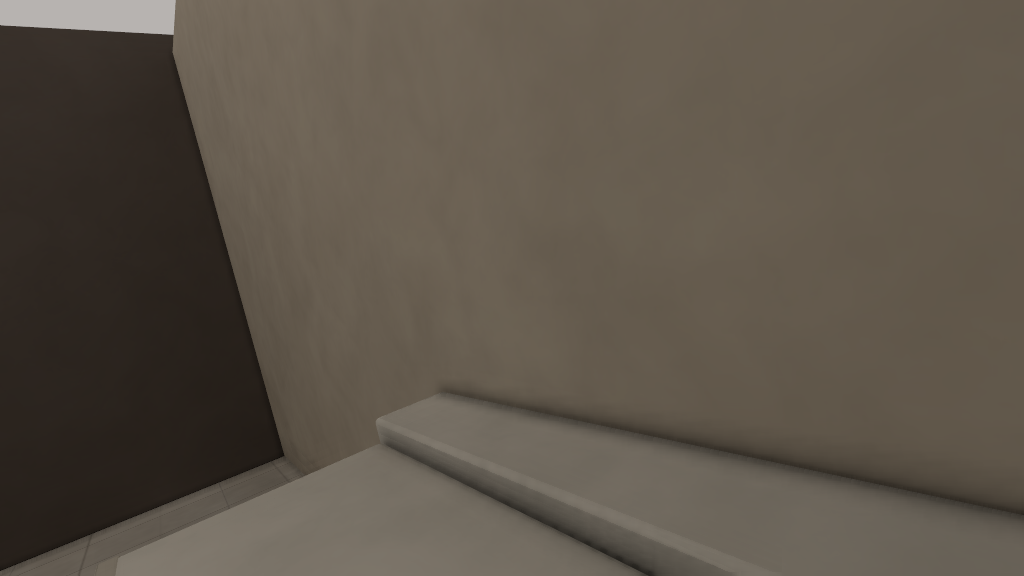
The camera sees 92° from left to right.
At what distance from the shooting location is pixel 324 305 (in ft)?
5.538

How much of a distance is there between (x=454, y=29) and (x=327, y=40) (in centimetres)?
54.6

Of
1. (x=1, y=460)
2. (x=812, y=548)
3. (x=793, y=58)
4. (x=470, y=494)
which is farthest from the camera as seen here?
(x=1, y=460)

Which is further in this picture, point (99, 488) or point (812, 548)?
point (99, 488)

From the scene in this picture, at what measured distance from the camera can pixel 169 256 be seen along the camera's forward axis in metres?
2.941

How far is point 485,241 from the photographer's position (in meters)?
0.836

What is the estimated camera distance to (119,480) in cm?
273.8

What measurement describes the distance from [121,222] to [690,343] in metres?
3.331

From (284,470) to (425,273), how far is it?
2505 millimetres

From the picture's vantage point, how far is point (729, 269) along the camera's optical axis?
0.503 m

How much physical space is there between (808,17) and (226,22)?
2.087 meters

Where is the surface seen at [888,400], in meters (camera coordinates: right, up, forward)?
(0.315, -0.094, 0.417)

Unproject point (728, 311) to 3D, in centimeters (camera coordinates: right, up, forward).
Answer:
(22.3, -2.4, 51.4)

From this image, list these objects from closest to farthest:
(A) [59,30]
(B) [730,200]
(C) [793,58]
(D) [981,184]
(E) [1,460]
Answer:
(D) [981,184], (C) [793,58], (B) [730,200], (E) [1,460], (A) [59,30]

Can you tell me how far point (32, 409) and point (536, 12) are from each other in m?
3.295

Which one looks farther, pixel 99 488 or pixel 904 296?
pixel 99 488

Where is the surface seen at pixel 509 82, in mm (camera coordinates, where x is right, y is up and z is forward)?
(-3, 287, 697)

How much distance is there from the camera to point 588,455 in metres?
0.627

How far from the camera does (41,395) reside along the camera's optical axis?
2.581 m

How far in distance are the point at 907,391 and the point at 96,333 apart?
11.418ft

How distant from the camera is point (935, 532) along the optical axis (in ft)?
1.209

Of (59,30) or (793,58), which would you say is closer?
(793,58)

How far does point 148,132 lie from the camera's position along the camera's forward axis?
292.4 cm
